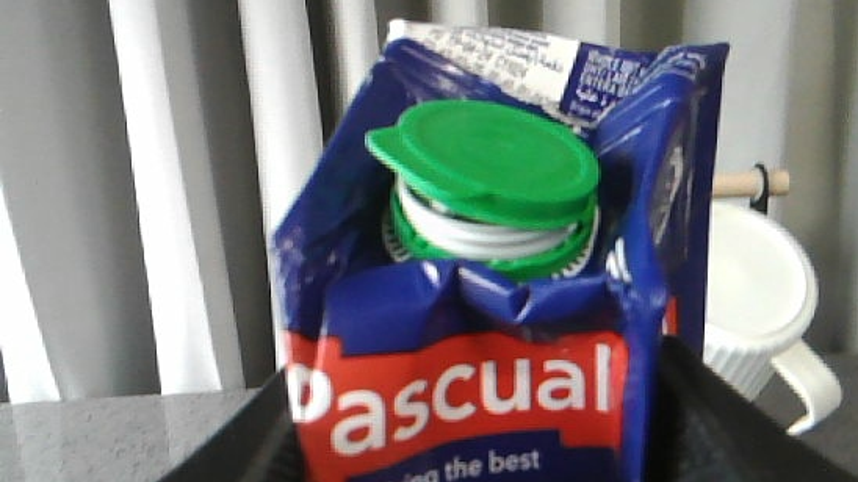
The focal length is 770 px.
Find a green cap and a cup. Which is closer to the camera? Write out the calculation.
Green cap: pixel (503, 165), depth ≈ 9.6 cm
Cup: pixel (760, 280), depth ≈ 33.4 cm
Depths: 9.6 < 33.4
Answer: green cap
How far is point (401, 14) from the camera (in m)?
0.523
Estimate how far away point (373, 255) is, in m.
0.096
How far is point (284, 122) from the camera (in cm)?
50.8
